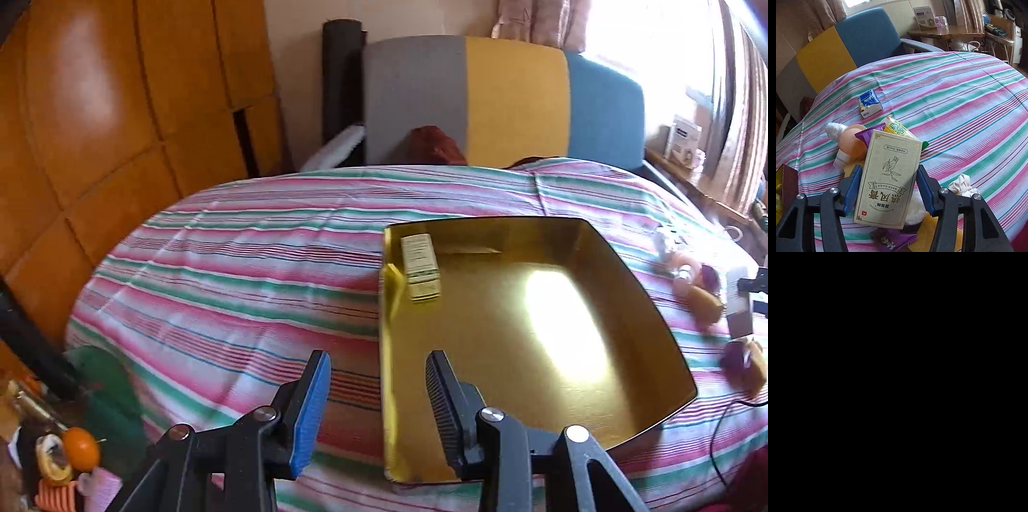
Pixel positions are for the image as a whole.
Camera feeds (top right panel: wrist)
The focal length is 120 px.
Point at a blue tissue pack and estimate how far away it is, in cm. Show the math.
Pixel: (869, 102)
Edge pixels: (859, 108), (878, 98)
Apparent size = sqrt((878 - 859)^2 + (108 - 98)^2) = 21 px
True size: about 5.1 cm
Depth = focal length * true size / apparent size = 120 * 5.1 / 21 = 29.1 cm
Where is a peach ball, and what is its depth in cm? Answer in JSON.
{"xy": [852, 143], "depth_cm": 20.2}
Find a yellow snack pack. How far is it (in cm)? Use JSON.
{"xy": [897, 130], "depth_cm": 21.0}
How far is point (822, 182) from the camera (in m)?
0.23
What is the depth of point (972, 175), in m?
0.14
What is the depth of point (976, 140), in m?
0.17
